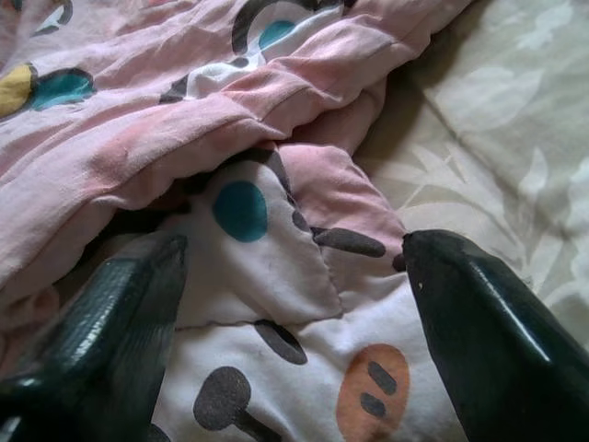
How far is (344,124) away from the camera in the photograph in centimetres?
17.6

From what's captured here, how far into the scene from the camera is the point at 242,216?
0.460 feet

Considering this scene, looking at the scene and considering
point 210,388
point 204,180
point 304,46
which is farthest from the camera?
point 304,46

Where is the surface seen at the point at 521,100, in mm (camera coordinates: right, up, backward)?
(109, 56, -174)

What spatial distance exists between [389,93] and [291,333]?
14.4 cm

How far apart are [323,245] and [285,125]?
0.06 m

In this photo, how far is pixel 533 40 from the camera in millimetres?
186

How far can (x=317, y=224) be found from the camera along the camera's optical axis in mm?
139

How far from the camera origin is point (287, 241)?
13.7cm

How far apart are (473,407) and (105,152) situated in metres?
0.12

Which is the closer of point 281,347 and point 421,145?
point 281,347

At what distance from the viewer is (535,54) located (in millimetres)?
181

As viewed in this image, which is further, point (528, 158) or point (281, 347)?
point (528, 158)

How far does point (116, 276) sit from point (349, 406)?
0.09 meters

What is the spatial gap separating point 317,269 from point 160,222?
0.06 metres

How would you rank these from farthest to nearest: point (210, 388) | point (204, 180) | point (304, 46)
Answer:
point (304, 46) > point (204, 180) > point (210, 388)

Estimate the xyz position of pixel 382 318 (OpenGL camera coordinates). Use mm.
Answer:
(31, -35, -126)

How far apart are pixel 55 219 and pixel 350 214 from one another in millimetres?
97

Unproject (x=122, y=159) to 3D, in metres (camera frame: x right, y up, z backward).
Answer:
(-0.055, 0.018, -0.117)

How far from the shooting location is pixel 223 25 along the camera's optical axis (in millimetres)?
210

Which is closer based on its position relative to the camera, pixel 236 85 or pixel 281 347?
pixel 281 347

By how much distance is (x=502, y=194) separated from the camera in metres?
0.16

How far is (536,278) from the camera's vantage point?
13.7 centimetres
